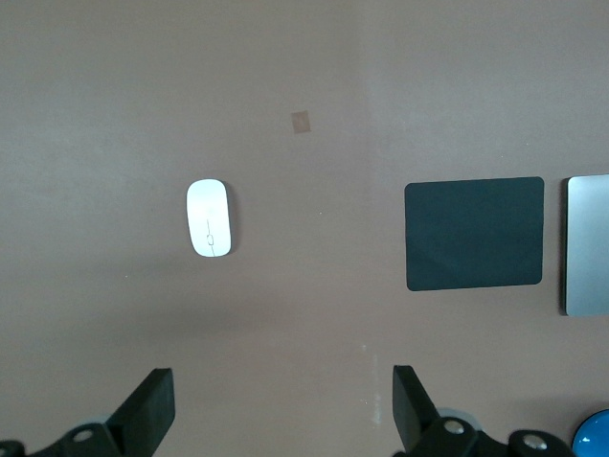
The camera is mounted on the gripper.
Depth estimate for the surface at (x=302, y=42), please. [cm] Roughly 51.0 cm
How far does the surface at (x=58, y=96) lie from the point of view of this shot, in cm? Roughly 52.3 cm
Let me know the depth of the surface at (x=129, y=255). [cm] Roughly 55.4 cm
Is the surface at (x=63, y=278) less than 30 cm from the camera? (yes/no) No
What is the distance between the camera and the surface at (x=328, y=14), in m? Roughly 0.505 m
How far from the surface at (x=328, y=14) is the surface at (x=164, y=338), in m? Roughly 0.529 m
